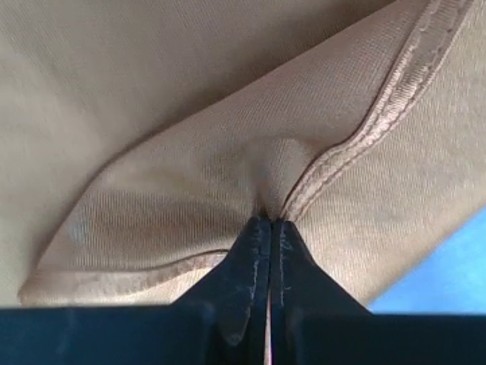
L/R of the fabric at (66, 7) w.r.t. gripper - left
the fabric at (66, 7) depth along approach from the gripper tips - 0.021 m
